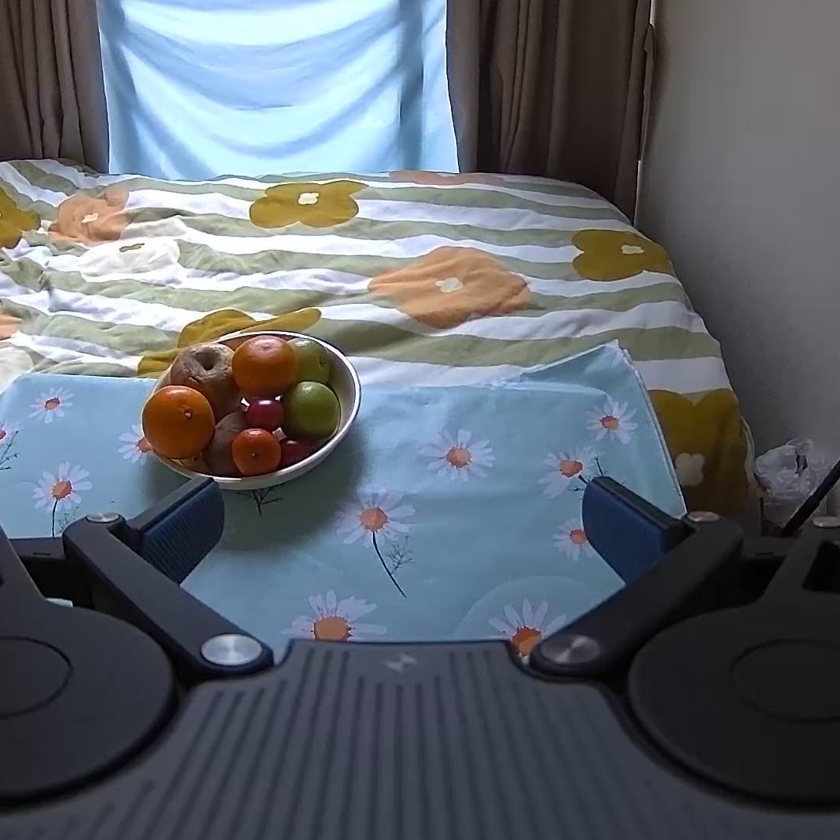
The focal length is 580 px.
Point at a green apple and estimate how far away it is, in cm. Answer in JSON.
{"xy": [310, 409], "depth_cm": 47.2}
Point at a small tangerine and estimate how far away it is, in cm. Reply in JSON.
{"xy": [255, 450], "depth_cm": 43.2}
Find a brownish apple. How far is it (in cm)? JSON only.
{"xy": [204, 366], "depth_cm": 50.3}
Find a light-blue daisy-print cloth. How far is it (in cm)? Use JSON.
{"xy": [469, 490], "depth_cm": 46.2}
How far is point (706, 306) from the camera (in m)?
1.174
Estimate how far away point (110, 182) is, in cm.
146.0
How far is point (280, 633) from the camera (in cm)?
35.8
